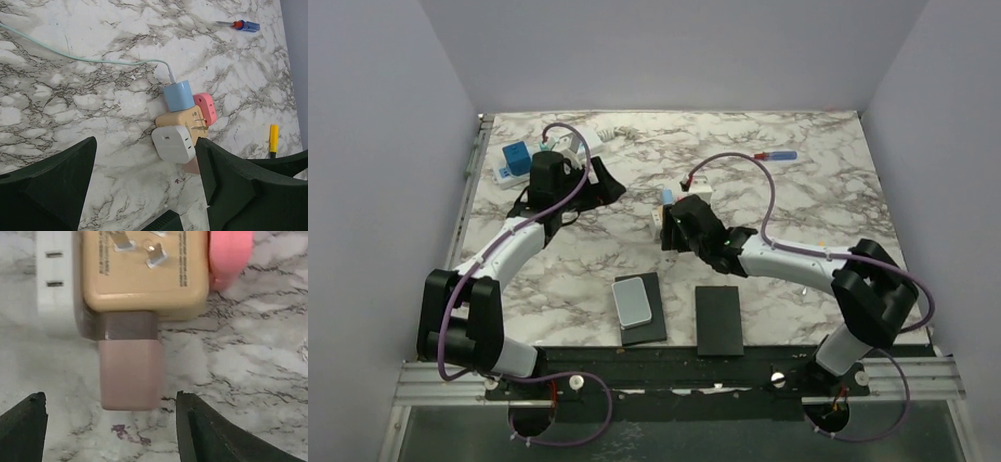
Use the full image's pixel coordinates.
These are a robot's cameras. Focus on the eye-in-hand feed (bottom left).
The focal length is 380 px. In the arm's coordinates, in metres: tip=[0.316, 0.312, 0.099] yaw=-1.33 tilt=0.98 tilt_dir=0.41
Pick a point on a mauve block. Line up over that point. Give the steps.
Mauve block: at (129, 367)
Going straight down, the gripper lands at: (124, 402)
Offset right in the image ≈ 0.003 m
Offset up in the image ≈ 0.016 m
Image right, in the arm's axes = (cos(yaw), sin(yaw)) = (cos(-1.33), sin(-1.33)) = (0.238, -0.971)
Image up, in the arm's axes = (-sin(yaw), cos(yaw)) = (0.971, 0.238)
Move = offset right · image right + offset up · image up = 0.003 · (0.238, -0.971) + 0.016 · (0.971, 0.238) = (0.016, 0.001) m
Goal = tip + move = (0.316, 0.312) + (0.016, 0.001) = (0.332, 0.313) m
Length of the move = √(0.016² + 0.001²) = 0.016 m
Lined up before the move (within 0.02 m)? 0.016 < 0.02, so yes
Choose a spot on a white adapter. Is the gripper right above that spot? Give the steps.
White adapter: at (56, 265)
Going straight down, the gripper lands at: (124, 402)
Offset right in the image ≈ -0.025 m
Offset up in the image ≈ 0.060 m
Image right, in the arm's axes = (cos(yaw), sin(yaw)) = (cos(-1.33), sin(-1.33)) = (0.238, -0.971)
Image up, in the arm's axes = (-sin(yaw), cos(yaw)) = (0.971, 0.238)
Move = offset right · image right + offset up · image up = -0.025 · (0.238, -0.971) + 0.060 · (0.971, 0.238) = (0.052, 0.039) m
Goal = tip + move = (0.316, 0.312) + (0.052, 0.039) = (0.368, 0.351) m
Length of the move = √(0.052² + 0.039²) = 0.065 m
Lined up (within 0.02 m)? 0.065 ≥ 0.02, so no
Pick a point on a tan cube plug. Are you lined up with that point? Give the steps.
Tan cube plug: at (143, 247)
Going straight down, the gripper lands at: (124, 402)
Offset right in the image ≈ 0.012 m
Offset up in the image ≈ 0.068 m
Image right, in the arm's axes = (cos(yaw), sin(yaw)) = (cos(-1.33), sin(-1.33)) = (0.238, -0.971)
Image up, in the arm's axes = (-sin(yaw), cos(yaw)) = (0.971, 0.238)
Move = offset right · image right + offset up · image up = 0.012 · (0.238, -0.971) + 0.068 · (0.971, 0.238) = (0.069, 0.005) m
Goal = tip + move = (0.316, 0.312) + (0.069, 0.005) = (0.385, 0.317) m
Length of the move = √(0.069² + 0.005²) = 0.069 m
Lined up (within 0.02 m)? 0.069 ≥ 0.02, so no
